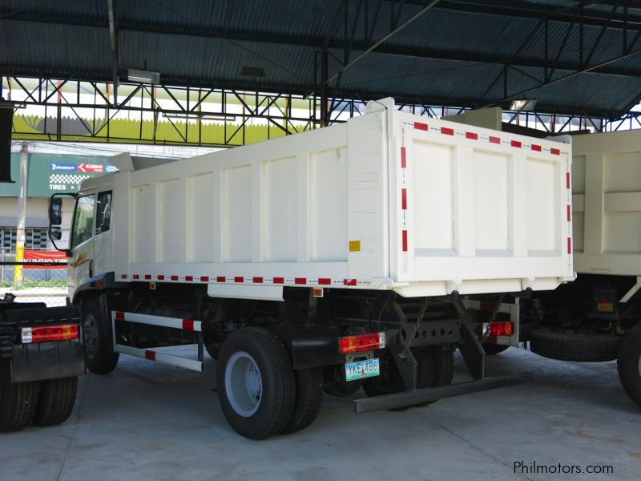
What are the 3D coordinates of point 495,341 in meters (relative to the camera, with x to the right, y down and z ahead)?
(1.90, 1.09, 6.88)

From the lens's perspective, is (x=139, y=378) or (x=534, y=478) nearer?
(x=534, y=478)

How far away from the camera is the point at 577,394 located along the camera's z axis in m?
8.07

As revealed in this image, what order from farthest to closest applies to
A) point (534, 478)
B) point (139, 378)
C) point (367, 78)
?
point (367, 78) > point (139, 378) > point (534, 478)

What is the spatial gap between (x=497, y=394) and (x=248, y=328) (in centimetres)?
377

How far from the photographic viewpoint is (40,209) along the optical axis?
123 ft

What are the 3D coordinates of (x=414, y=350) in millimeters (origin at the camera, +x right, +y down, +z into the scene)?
(1016, 1189, 6840)

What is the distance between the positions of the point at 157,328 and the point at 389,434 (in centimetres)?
354

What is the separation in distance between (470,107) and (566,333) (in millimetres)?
13381

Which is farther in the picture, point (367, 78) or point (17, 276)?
point (17, 276)

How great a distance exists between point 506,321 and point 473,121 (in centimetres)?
282

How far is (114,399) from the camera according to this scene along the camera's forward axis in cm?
769

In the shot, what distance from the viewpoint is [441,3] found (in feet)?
44.3

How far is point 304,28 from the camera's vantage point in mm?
14500

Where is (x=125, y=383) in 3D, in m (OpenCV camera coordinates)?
(-2.67, 1.96, 8.67)

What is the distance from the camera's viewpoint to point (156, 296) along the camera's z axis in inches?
339

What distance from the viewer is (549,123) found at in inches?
909

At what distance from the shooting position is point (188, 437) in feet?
19.9

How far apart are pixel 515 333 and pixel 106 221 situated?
566 cm

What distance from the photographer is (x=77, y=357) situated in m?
6.17

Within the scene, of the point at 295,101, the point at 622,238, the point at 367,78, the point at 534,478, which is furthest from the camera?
the point at 295,101

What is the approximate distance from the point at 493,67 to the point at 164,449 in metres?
14.8

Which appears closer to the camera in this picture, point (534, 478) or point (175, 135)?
point (534, 478)
